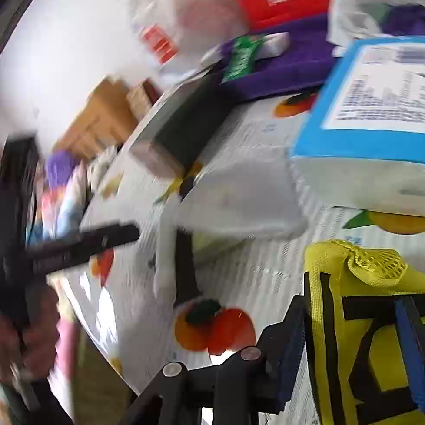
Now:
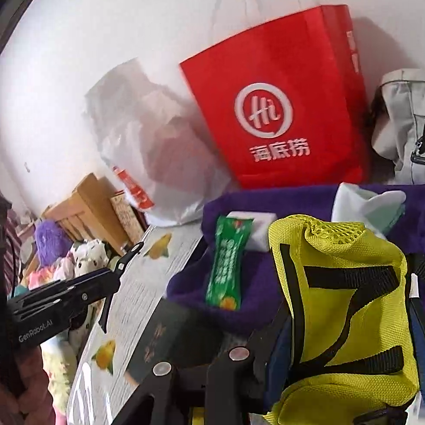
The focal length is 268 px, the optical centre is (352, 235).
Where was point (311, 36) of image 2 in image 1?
out of view
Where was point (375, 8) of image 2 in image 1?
out of view
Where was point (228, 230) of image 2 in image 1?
[245, 43]
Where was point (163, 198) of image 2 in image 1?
[187, 42]
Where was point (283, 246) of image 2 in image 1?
moved
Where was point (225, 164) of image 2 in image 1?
[242, 19]
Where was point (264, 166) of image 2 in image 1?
[277, 8]
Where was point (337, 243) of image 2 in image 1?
moved
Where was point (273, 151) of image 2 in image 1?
out of view
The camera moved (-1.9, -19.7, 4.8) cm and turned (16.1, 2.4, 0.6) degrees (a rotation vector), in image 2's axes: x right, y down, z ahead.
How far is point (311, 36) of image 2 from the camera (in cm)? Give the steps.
In image 1: out of view, so can't triangulate
Depth by eye ≈ 24.0 cm
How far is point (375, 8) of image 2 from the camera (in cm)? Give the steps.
In image 1: out of view, so can't triangulate
Depth by eye ≈ 28.8 cm
